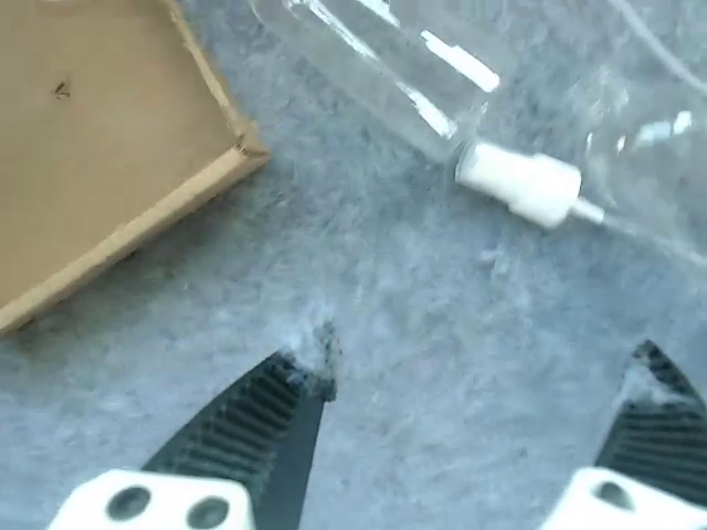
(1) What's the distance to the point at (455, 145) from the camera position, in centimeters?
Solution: 19.5 centimeters
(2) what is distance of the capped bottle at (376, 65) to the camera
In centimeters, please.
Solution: 19.1 centimeters
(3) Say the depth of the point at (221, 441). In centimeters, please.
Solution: 9.2 centimeters
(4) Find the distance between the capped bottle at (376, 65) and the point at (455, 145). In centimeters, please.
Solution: 4.3 centimeters
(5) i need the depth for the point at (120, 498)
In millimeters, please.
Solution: 76 millimeters
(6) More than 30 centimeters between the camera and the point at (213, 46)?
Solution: nope
